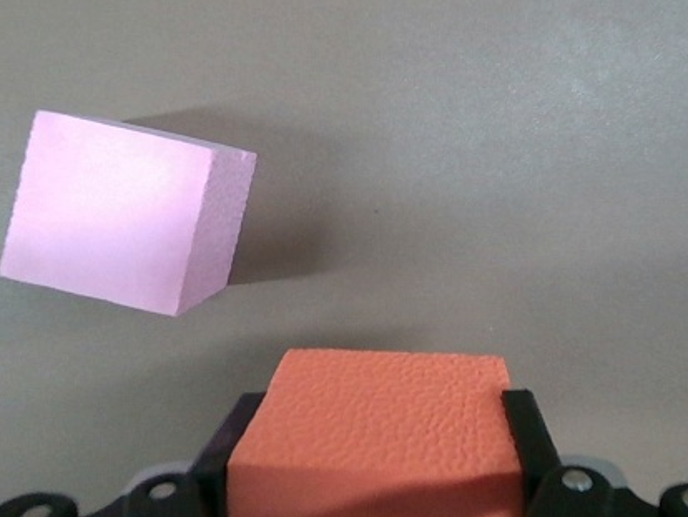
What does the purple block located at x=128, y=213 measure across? 3.1 inches
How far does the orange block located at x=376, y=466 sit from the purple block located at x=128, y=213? 5.3 inches
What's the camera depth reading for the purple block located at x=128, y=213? 8.5 inches
